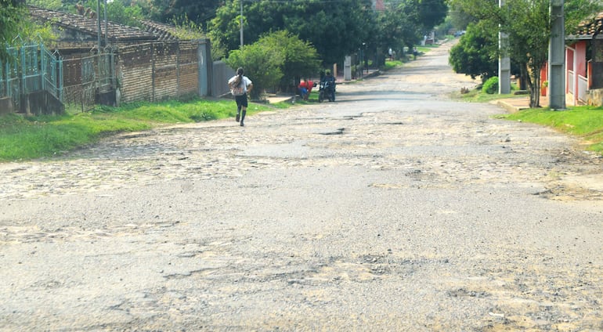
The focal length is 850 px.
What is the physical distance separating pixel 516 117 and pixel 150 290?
20.3m

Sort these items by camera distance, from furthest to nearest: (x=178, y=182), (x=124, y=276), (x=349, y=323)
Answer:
(x=178, y=182) → (x=124, y=276) → (x=349, y=323)

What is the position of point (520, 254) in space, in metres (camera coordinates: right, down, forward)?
(1.91, 0.78, 7.39)

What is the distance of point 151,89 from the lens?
102 ft

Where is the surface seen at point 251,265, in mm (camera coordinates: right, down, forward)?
(-411, 826, 7000)

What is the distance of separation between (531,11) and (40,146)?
16747 millimetres

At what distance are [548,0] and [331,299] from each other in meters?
22.4

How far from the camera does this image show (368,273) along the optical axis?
22.2 ft

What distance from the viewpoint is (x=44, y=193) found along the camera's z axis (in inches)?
428

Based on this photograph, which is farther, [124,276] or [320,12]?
[320,12]

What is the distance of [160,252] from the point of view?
7.50 meters

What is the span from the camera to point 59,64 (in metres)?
23.2

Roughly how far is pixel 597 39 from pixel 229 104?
13.9 metres

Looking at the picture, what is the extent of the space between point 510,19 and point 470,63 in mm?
24396

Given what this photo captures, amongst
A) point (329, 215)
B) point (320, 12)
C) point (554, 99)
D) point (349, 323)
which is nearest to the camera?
point (349, 323)

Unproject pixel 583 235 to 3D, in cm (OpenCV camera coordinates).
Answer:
(274, 67, 821)

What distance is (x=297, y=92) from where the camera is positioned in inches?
1832

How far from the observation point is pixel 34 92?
71.1 feet

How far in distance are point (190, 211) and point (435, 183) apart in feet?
12.0

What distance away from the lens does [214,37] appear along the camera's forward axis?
161ft

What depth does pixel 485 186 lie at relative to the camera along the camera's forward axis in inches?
442

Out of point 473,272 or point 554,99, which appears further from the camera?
point 554,99
